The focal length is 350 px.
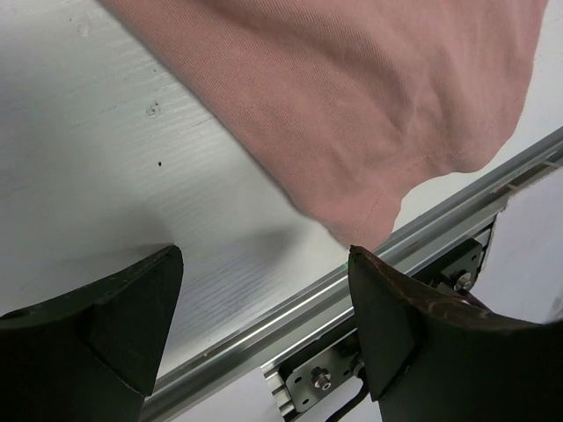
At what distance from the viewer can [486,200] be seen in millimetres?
293

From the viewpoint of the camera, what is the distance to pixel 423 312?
0.248ft

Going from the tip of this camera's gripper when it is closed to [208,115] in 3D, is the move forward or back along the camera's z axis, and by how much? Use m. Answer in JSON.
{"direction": "back", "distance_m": 0.024}

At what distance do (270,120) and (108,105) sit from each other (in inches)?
2.22

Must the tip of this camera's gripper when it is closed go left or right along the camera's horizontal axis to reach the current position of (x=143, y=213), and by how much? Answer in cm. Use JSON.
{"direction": "left", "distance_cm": 4.5}

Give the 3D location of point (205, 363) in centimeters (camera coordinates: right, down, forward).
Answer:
(-4.3, 9.2, 21.3)

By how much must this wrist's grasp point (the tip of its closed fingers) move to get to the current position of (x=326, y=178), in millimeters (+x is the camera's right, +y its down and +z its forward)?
(30, -34, 12)

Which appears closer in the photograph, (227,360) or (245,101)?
(245,101)

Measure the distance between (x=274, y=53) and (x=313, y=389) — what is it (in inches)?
9.83

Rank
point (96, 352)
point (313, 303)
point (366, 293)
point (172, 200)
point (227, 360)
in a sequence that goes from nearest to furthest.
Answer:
point (96, 352), point (366, 293), point (172, 200), point (227, 360), point (313, 303)

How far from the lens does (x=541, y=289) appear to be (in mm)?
510

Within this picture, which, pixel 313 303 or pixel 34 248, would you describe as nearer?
pixel 34 248

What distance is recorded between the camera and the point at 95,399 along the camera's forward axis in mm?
81

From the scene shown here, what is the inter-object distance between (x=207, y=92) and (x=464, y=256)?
25.1 cm

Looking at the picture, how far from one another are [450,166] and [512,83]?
5.3 cm

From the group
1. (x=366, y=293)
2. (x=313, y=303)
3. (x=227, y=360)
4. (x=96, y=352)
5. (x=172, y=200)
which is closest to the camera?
(x=96, y=352)

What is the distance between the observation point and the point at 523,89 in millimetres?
191

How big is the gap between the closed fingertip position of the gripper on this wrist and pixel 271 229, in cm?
2.3

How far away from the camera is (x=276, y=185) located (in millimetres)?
158

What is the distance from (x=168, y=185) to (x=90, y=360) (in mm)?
70

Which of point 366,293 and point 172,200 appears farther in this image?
point 172,200

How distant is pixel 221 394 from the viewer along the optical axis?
0.716 feet

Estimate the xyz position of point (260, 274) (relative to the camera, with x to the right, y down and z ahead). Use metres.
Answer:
(-0.007, 0.032, 0.184)

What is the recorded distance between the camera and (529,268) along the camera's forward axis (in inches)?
16.49

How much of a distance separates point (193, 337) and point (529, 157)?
30.2 centimetres

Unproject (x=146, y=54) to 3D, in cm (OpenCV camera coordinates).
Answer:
(-4.0, -4.9, 10.6)

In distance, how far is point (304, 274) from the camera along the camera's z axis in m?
0.20
